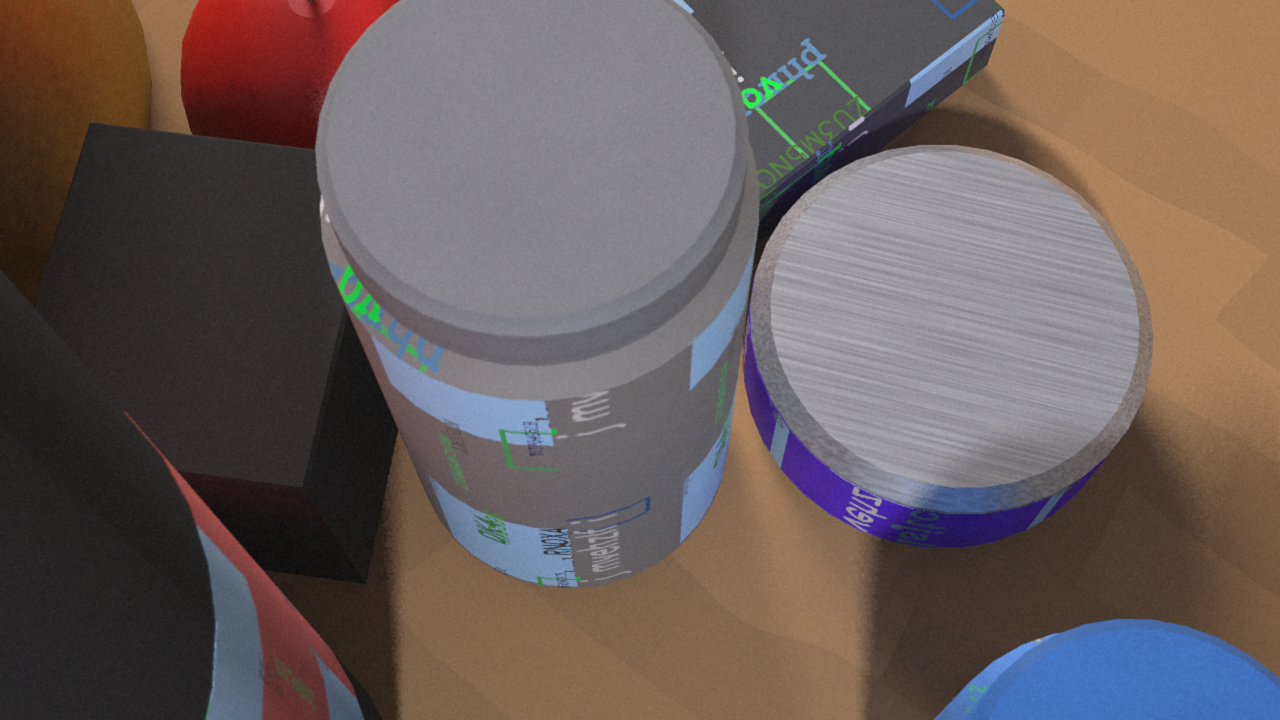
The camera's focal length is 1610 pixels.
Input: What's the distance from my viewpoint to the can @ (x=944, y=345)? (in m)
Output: Its depth is about 0.334 meters.
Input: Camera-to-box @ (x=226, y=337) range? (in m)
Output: The box @ (x=226, y=337) sits about 0.301 meters away.
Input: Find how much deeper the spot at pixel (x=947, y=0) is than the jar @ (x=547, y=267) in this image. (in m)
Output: The spot at pixel (x=947, y=0) sits 0.152 meters further back.
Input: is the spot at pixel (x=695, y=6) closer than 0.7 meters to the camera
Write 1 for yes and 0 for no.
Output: 1
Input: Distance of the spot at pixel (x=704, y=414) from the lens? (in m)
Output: Approximately 0.282 meters.
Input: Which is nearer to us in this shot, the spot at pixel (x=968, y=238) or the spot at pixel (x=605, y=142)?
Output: The closer one is the spot at pixel (x=605, y=142).
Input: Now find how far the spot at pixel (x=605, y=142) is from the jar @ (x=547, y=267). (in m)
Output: Close to 0.022 meters.
